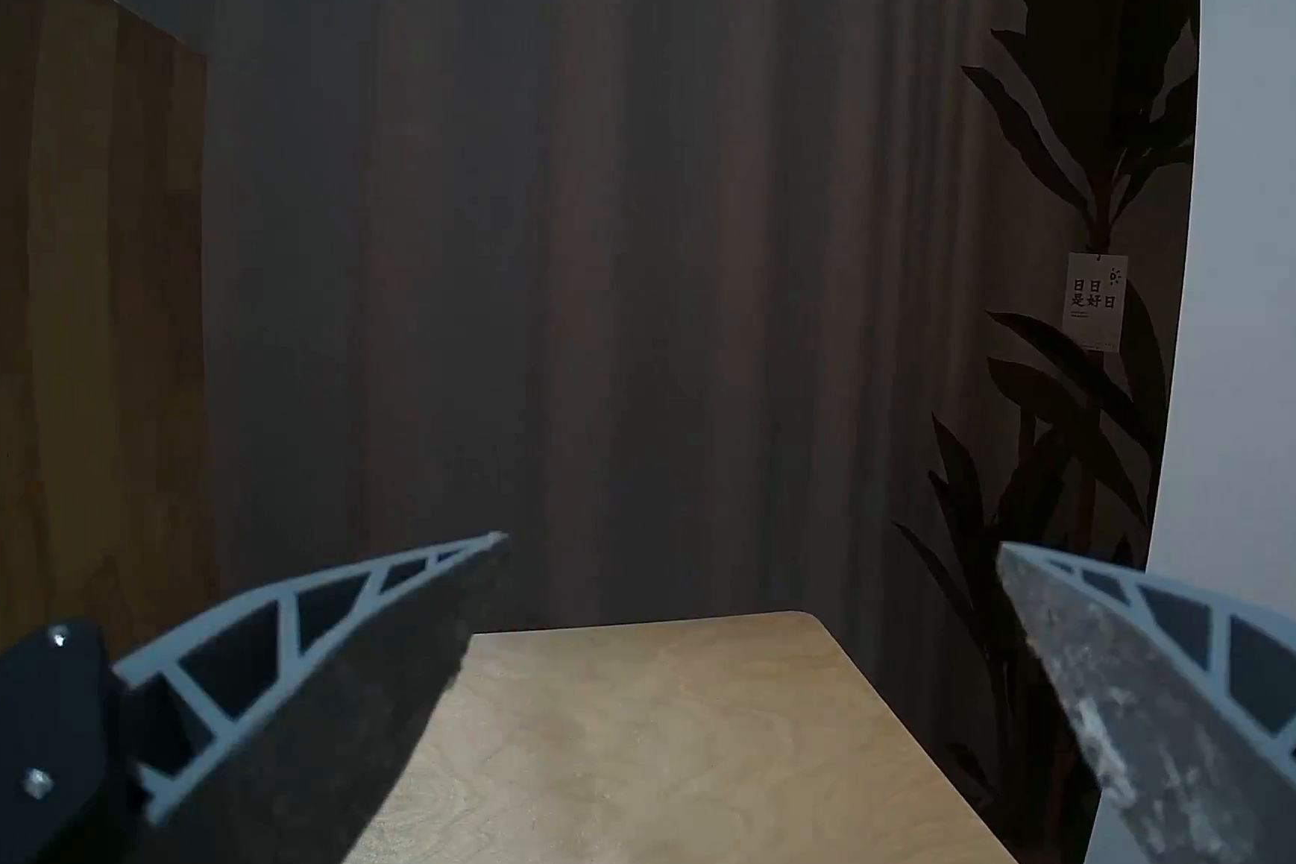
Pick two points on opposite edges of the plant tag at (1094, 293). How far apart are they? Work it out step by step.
Real size ≈ 12.5 cm
Edges: (1089, 350), (1099, 254)
Apparent size = √((1099 - 1089)² + (350 - 254)²) = 97 px
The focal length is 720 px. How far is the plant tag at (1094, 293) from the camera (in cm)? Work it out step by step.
Depth = focal length × real size / apparent size = 720 × 12.5 / 97 = 92.8 cm
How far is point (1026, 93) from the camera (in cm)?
116.7
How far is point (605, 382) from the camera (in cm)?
101.2
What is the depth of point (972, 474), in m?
1.06
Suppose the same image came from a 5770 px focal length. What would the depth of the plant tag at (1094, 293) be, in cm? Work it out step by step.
Depth = focal length × real size / apparent size = 5770 × 12.5 / 97 = 743.6 cm
